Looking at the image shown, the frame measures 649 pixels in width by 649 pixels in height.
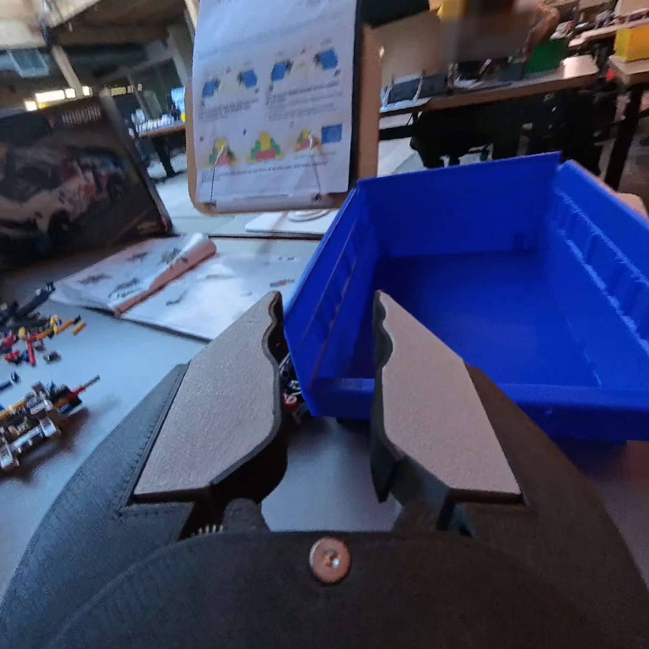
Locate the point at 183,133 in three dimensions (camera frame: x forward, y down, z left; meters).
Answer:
(2.222, -1.244, 0.918)

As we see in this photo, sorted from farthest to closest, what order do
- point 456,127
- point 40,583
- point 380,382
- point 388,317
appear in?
point 456,127 > point 388,317 > point 380,382 > point 40,583

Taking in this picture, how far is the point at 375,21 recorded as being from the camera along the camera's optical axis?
1.343 m

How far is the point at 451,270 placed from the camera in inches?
15.51

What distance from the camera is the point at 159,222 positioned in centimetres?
74.8

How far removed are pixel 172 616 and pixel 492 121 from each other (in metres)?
1.801

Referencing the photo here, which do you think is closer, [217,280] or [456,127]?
[217,280]

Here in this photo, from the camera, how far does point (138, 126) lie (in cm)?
379.5

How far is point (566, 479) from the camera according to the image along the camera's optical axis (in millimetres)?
65

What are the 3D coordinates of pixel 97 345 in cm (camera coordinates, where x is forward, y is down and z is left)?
(41.9, 2.6, 27.8)

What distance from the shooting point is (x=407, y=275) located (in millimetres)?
406

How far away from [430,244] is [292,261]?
0.191m

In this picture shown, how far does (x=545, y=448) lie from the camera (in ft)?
0.231

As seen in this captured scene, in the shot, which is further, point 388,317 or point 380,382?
point 388,317

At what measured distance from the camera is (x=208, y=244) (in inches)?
22.25

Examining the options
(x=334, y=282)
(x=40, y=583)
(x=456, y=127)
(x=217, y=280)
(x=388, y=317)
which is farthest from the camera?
(x=456, y=127)

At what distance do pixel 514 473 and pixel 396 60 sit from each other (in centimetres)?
182.9

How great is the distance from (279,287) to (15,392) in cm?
31.0

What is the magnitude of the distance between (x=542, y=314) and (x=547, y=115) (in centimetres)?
158.5

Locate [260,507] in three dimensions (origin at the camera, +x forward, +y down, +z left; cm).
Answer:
(20.9, 11.3, 3.9)

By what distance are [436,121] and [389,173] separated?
4.624 feet

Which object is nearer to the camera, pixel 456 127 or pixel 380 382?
pixel 380 382

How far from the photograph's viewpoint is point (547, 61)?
142.6 cm
